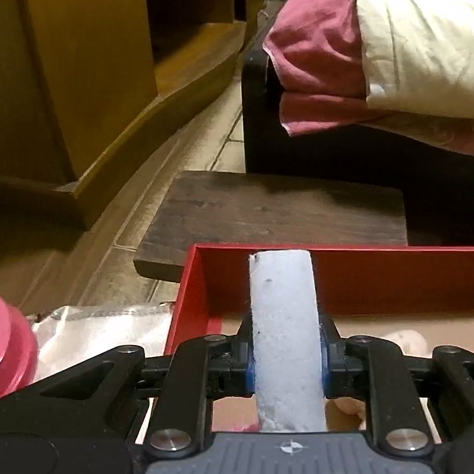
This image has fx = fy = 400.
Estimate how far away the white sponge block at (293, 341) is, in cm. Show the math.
Physical size ≈ 1.8 cm
Endpoints: (253, 343), (321, 340)
Size in pixels = sqrt((321 - 253)^2 + (343 - 340)^2) = 68 px
Distance from the camera = focal length * physical size / size in pixels = 400 * 1.8 / 68 = 10.6 cm
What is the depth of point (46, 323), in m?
0.295
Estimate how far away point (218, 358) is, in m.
0.097
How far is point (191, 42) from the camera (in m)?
1.156
